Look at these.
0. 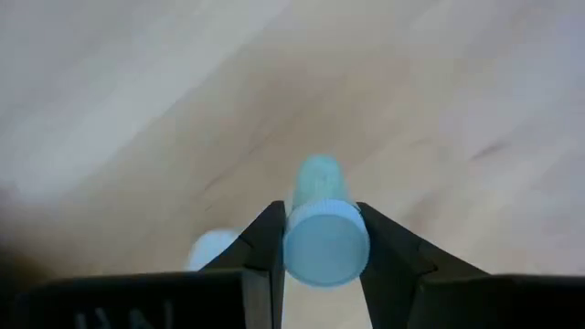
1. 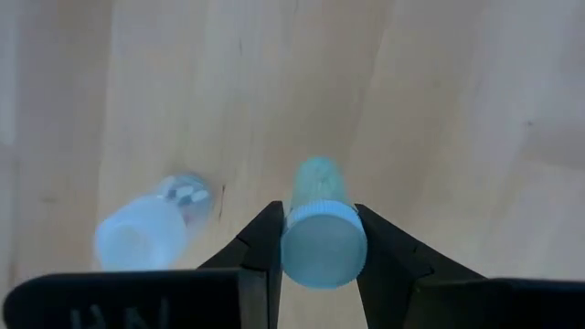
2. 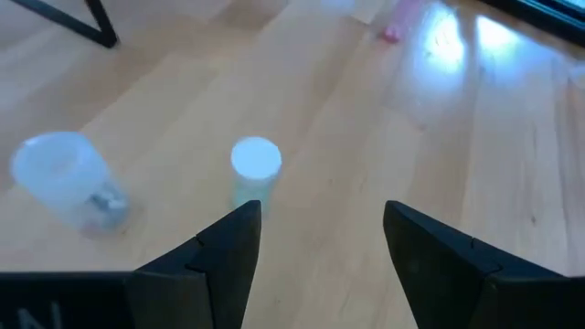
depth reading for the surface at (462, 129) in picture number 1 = 16 cm
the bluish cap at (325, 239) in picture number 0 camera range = 8 cm
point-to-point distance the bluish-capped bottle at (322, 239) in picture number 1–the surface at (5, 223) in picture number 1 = 21 cm
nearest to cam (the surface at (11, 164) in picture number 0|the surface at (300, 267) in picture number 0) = The surface at (300, 267) in picture number 0
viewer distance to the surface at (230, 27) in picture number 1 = 15 cm
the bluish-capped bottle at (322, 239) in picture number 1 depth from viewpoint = 8 cm
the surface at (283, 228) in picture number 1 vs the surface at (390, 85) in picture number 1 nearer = The surface at (283, 228) in picture number 1
